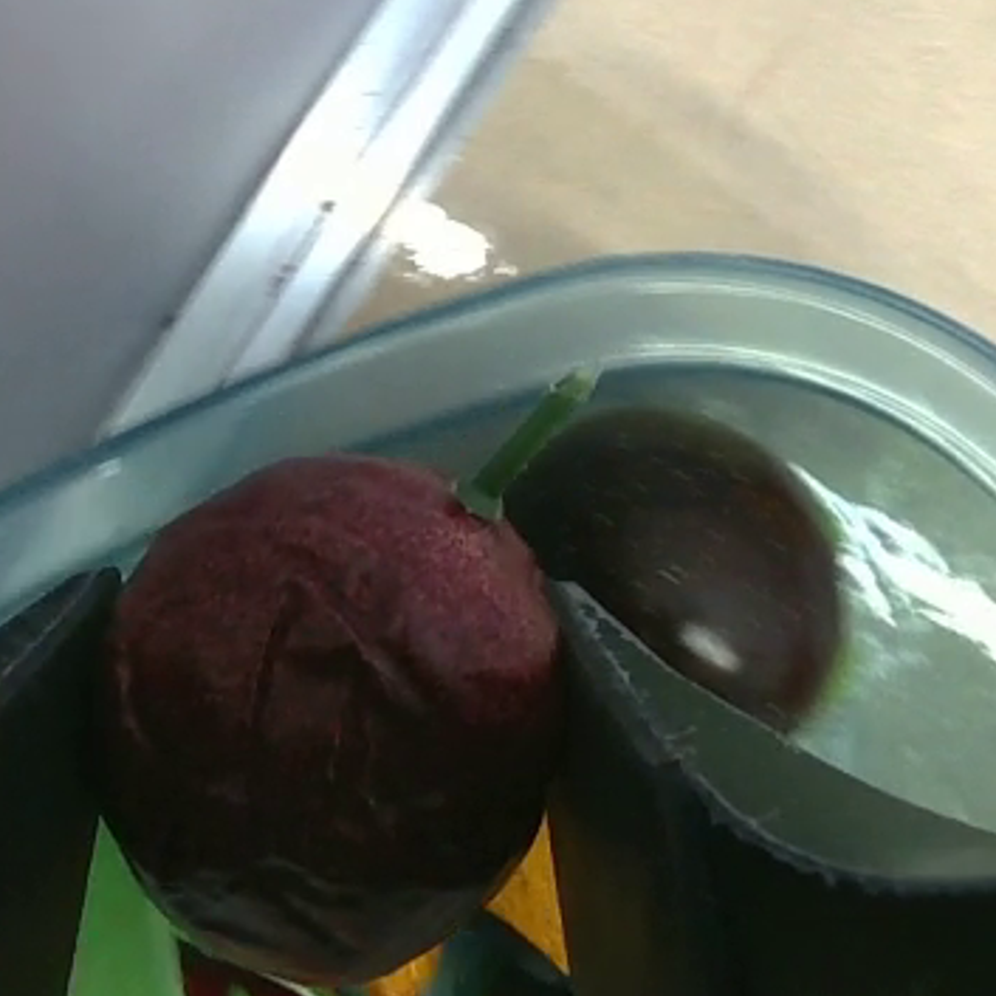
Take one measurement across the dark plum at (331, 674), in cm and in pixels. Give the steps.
Actual size ≈ 5.7 cm
Edges: (306, 984), (349, 455)
Apparent size = √((349 − 306)² + (984 − 455)²) = 531 px
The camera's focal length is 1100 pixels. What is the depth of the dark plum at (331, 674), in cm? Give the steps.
Depth = focal length × actual size / apparent size = 1100 × 5.7 / 531 = 11.8 cm
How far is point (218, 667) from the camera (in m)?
0.112
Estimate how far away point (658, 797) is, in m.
0.082
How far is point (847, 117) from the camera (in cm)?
22.0
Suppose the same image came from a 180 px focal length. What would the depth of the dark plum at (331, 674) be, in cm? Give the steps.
Depth = focal length × actual size / apparent size = 180 × 5.7 / 531 = 1.9 cm
